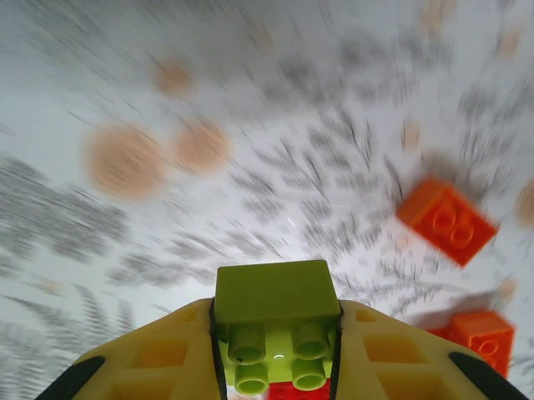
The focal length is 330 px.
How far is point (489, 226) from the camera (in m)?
0.184
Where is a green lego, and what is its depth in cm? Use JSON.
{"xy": [277, 335], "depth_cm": 8.5}
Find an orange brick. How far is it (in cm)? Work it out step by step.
Location: (435, 210)
Opposite edges: (413, 192), (480, 249)
Apparent size = √((480 − 413)² + (249 − 192)²) = 88 px
True size ≈ 5.1 cm
Depth = focal length × true size ÷ apparent size = 330 × 5.1 ÷ 88 = 19.1 cm
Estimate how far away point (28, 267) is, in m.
0.191
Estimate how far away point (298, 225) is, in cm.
19.8
